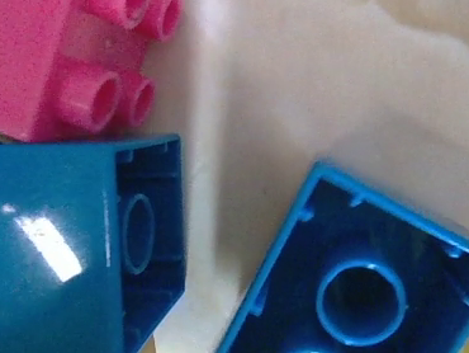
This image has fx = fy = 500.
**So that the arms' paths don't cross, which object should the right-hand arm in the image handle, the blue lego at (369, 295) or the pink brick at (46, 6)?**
the blue lego

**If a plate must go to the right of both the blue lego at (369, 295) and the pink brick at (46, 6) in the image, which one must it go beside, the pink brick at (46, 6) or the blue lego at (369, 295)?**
the blue lego

